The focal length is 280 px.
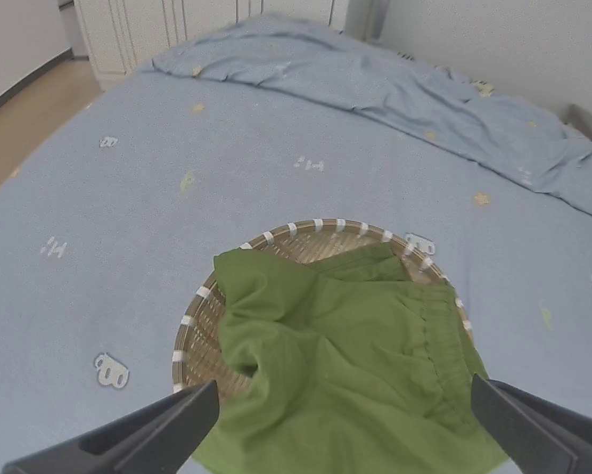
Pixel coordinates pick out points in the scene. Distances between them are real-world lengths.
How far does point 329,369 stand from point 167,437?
17.2 cm

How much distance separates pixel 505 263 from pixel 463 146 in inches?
11.43

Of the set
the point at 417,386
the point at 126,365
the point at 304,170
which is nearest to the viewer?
the point at 417,386

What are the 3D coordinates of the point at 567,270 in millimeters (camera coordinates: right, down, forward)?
(494, 60, 355)

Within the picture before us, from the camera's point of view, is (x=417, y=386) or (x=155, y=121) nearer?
(x=417, y=386)

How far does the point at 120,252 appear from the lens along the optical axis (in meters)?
0.363

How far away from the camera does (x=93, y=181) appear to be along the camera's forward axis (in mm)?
444

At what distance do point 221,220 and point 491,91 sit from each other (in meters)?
0.898

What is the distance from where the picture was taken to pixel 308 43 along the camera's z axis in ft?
2.197

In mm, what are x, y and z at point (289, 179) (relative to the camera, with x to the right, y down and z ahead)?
(-12, -94, 449)

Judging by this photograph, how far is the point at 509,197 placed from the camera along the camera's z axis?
0.455 metres

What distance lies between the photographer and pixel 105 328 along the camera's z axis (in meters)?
0.300

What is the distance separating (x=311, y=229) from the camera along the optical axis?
0.295 metres

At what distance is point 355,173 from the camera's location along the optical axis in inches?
18.19

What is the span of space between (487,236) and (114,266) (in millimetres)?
572

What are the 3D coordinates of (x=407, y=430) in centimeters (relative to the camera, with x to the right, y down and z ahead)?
(7.1, 13.3, 15.2)

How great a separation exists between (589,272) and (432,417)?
0.508m

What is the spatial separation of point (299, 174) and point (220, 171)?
0.437 feet

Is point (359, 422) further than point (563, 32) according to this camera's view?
No

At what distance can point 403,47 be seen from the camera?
1.232 metres

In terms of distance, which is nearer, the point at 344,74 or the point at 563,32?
the point at 344,74

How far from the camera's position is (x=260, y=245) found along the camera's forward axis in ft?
0.926

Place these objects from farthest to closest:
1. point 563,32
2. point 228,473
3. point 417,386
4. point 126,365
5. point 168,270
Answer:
point 563,32
point 168,270
point 126,365
point 417,386
point 228,473
